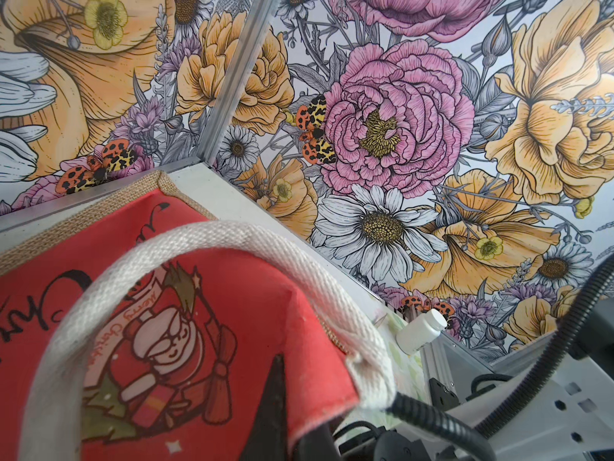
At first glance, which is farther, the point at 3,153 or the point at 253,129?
the point at 253,129

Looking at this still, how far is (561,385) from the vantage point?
21.1 centimetres

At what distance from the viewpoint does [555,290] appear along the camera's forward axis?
2.254 ft

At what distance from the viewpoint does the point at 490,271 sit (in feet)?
2.31

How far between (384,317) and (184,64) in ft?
2.22

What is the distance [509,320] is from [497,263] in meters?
0.17

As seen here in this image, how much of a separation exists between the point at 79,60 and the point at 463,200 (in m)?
0.76

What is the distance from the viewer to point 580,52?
1.661 feet

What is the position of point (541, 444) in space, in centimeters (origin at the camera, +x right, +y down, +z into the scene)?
(17.8, 15.2, 21.3)

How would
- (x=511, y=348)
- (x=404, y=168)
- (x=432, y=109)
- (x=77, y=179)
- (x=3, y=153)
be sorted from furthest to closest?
1. (x=511, y=348)
2. (x=404, y=168)
3. (x=432, y=109)
4. (x=77, y=179)
5. (x=3, y=153)

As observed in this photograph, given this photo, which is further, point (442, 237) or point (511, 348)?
point (511, 348)

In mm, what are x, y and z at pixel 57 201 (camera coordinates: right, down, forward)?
(-400, -43, 388)

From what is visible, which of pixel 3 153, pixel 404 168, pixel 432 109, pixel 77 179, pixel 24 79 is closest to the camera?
pixel 24 79

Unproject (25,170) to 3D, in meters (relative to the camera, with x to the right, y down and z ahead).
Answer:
(-0.381, -0.076, 0.324)

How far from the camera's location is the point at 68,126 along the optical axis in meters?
0.34

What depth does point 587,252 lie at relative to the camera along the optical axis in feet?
2.09

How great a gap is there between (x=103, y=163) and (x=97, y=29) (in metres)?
0.21

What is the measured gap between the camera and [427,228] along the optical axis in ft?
2.28

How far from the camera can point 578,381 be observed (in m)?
0.21

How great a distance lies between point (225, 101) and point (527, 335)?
1.01 m

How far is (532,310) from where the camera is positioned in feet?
2.37

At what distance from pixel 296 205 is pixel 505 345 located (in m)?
0.70

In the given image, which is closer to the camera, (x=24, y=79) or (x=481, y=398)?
(x=481, y=398)
